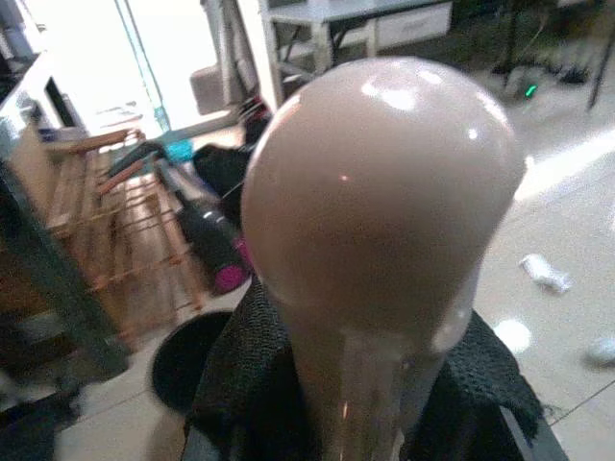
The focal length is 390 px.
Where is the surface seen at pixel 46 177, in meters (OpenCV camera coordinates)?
(-0.715, -0.143, 1.070)

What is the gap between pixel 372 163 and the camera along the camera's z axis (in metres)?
0.054

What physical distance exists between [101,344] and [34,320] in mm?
212

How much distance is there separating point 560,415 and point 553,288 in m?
0.357

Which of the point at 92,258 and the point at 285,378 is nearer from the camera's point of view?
the point at 285,378

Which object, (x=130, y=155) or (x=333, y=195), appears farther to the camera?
(x=130, y=155)

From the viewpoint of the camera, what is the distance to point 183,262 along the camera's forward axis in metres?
0.972

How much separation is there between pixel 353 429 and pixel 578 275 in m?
1.243

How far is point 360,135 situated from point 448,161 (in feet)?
0.041

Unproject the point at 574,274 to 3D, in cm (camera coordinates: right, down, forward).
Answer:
(72.1, 12.1, 107.3)

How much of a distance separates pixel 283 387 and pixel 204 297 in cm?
119.0

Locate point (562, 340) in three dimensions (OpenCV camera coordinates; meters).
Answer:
(0.590, 0.259, 0.917)

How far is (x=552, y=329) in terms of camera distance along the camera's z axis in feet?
3.098

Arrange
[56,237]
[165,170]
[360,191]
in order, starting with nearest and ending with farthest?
1. [360,191]
2. [56,237]
3. [165,170]

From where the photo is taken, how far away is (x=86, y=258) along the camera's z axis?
914mm

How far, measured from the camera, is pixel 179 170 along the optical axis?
112.2cm

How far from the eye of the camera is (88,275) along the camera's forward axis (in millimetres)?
900

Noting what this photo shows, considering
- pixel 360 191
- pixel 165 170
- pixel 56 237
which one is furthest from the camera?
pixel 165 170

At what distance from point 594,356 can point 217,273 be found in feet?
3.111

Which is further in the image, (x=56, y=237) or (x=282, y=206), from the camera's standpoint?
(x=56, y=237)

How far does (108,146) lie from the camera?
119.2cm

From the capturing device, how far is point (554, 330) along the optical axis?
0.940 m

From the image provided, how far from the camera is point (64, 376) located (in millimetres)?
1030
